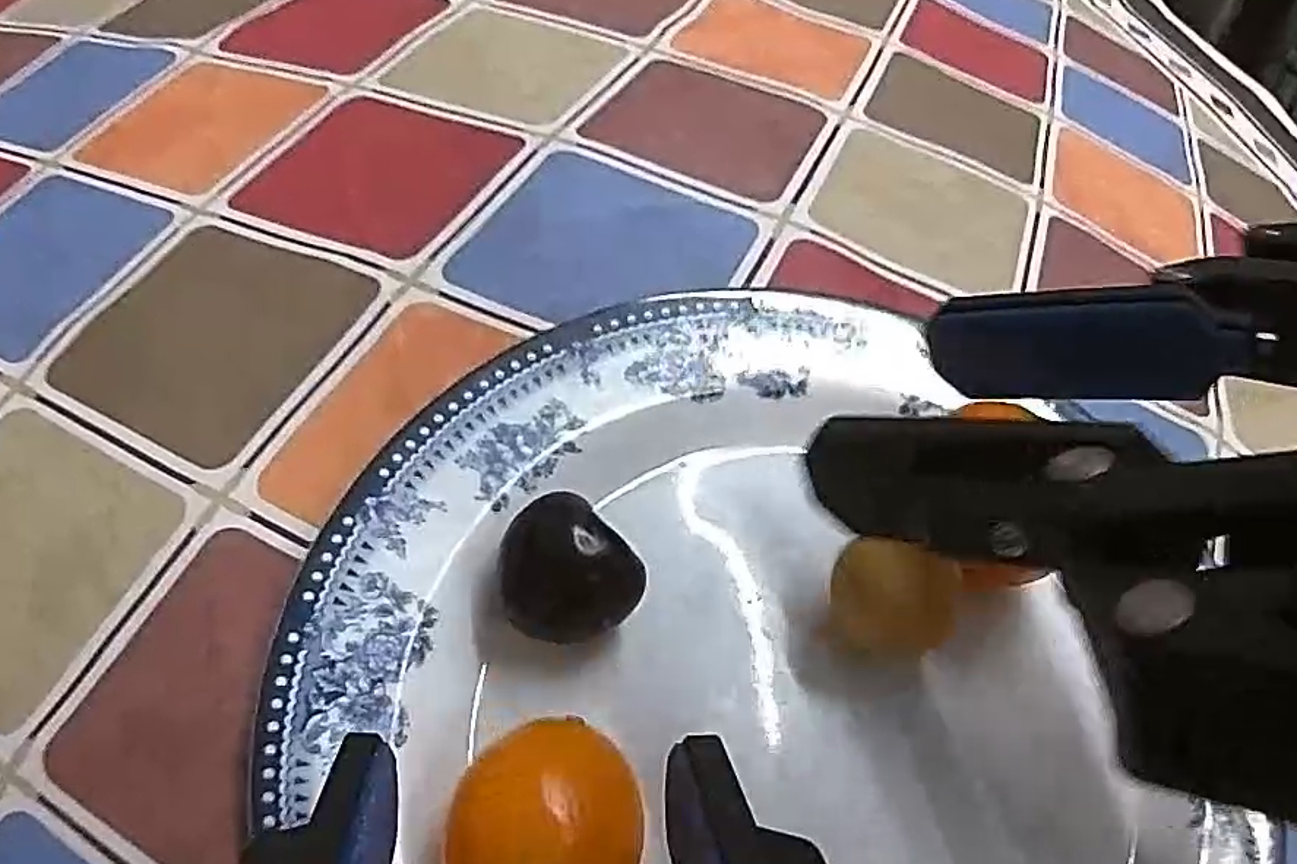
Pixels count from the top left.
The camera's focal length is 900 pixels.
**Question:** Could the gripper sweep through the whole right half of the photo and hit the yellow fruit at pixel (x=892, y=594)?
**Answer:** yes

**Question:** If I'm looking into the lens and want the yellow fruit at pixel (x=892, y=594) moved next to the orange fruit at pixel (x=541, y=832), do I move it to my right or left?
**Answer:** right

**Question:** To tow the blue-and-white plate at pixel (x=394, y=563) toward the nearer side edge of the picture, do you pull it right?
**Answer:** no

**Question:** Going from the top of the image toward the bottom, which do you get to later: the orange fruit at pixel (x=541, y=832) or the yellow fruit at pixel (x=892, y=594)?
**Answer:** the orange fruit

